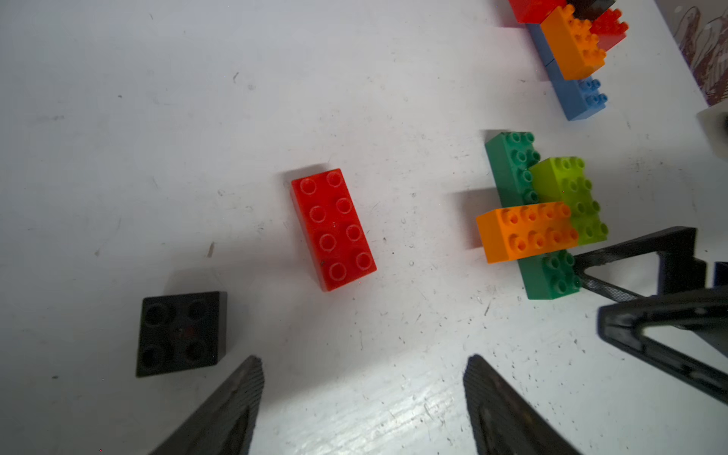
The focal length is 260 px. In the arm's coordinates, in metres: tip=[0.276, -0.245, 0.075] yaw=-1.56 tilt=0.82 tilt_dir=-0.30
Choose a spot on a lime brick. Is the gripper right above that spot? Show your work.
Lime brick: pixel (559, 181)
Going straight down, the gripper lands at: (329, 344)
Gap right in the picture ≈ 0.157 m
Gap up in the picture ≈ 0.102 m
Picture right, in the arm's axes = (cos(yaw), sin(yaw)) = (cos(-1.56), sin(-1.56)) = (0.011, -1.000)
Picture up, in the arm's axes = (-sin(yaw), cos(yaw)) = (1.000, 0.011)
Move = gap right × picture right + gap up × picture up = 0.157 × (0.011, -1.000) + 0.102 × (1.000, 0.011) = (0.104, -0.156) m
Goal = tip + move = (0.276, -0.245) + (0.104, -0.156) = (0.380, -0.401) m
Length of the move = √(0.104² + (-0.156)²) = 0.187 m
Lined up (within 0.02 m)? 0.187 ≥ 0.02, so no
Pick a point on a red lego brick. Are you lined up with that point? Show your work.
Red lego brick: pixel (339, 250)
Going straight down, the gripper lands at: (329, 344)
Gap right in the picture ≈ 0.000 m
Gap up in the picture ≈ 0.049 m
Picture right, in the arm's axes = (cos(yaw), sin(yaw)) = (cos(-1.56), sin(-1.56)) = (0.011, -1.000)
Picture up, in the arm's axes = (-sin(yaw), cos(yaw)) = (1.000, 0.011)
Move = gap right × picture right + gap up × picture up = 0.000 × (0.011, -1.000) + 0.049 × (1.000, 0.011) = (0.049, 0.001) m
Goal = tip + move = (0.276, -0.245) + (0.049, 0.001) = (0.325, -0.244) m
Length of the move = √(0.049² + 0.001²) = 0.049 m
Lined up (within 0.02 m)? 0.049 ≥ 0.02, so no
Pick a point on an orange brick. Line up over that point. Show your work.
Orange brick: pixel (524, 231)
Going straight down, the gripper lands at: (329, 344)
Gap right in the picture ≈ 0.117 m
Gap up in the picture ≈ 0.064 m
Picture right, in the arm's axes = (cos(yaw), sin(yaw)) = (cos(-1.56), sin(-1.56)) = (0.011, -1.000)
Picture up, in the arm's axes = (-sin(yaw), cos(yaw)) = (1.000, 0.011)
Move = gap right × picture right + gap up × picture up = 0.117 × (0.011, -1.000) + 0.064 × (1.000, 0.011) = (0.065, -0.116) m
Goal = tip + move = (0.276, -0.245) + (0.065, -0.116) = (0.341, -0.361) m
Length of the move = √(0.065² + (-0.116)²) = 0.133 m
Lined up before moving (within 0.02 m)? 0.133 ≥ 0.02, so no
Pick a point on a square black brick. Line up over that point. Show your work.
Square black brick: pixel (183, 323)
Going straight down, the gripper lands at: (329, 344)
Gap right in the picture ≈ -0.073 m
Gap up in the picture ≈ 0.014 m
Picture right, in the arm's axes = (cos(yaw), sin(yaw)) = (cos(-1.56), sin(-1.56)) = (0.011, -1.000)
Picture up, in the arm's axes = (-sin(yaw), cos(yaw)) = (1.000, 0.011)
Move = gap right × picture right + gap up × picture up = -0.073 × (0.011, -1.000) + 0.014 × (1.000, 0.011) = (0.013, 0.073) m
Goal = tip + move = (0.276, -0.245) + (0.013, 0.073) = (0.289, -0.172) m
Length of the move = √(0.013² + 0.073²) = 0.074 m
Lined up before moving (within 0.02 m)? 0.074 ≥ 0.02, so no
